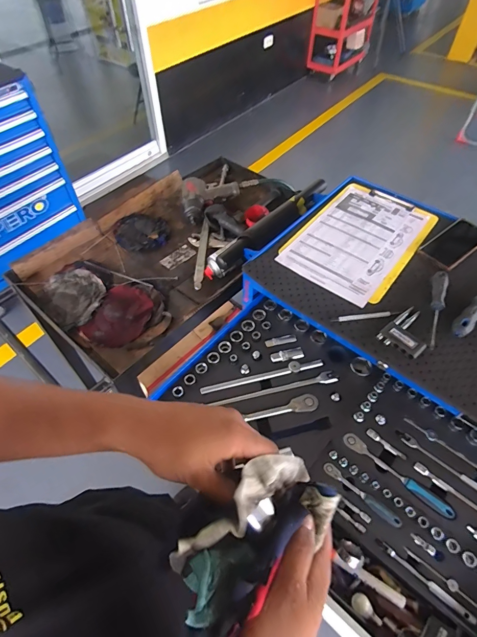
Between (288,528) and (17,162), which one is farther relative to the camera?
(17,162)

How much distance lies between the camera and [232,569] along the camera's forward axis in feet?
0.924

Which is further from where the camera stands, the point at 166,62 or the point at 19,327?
the point at 166,62

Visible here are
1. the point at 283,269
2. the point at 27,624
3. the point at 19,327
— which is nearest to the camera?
the point at 27,624

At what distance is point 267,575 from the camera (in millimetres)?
273

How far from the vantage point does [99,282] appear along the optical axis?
899 millimetres

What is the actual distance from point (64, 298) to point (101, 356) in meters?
0.195

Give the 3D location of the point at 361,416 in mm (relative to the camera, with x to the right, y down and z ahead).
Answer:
(222, 177, 637)

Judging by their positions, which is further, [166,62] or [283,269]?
[166,62]

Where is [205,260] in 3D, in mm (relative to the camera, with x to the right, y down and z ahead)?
(-89, -152, 935)

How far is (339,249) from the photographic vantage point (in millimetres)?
781

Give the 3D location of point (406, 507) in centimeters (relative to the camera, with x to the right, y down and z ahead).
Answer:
(25.9, 29.2, 54.6)

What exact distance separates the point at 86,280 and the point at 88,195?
185.4 cm

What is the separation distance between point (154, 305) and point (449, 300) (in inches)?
25.23

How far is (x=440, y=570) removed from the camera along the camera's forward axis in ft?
1.657

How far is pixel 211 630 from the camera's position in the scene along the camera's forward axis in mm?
269

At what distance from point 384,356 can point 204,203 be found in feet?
2.298

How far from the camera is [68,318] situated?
840 millimetres

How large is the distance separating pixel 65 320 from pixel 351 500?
2.332ft

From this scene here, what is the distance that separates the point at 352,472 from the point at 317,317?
0.275m

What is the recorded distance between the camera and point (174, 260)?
0.984 meters

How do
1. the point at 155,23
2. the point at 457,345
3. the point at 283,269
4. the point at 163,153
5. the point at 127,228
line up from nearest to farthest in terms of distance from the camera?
the point at 457,345
the point at 283,269
the point at 127,228
the point at 155,23
the point at 163,153

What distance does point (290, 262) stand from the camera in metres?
0.760
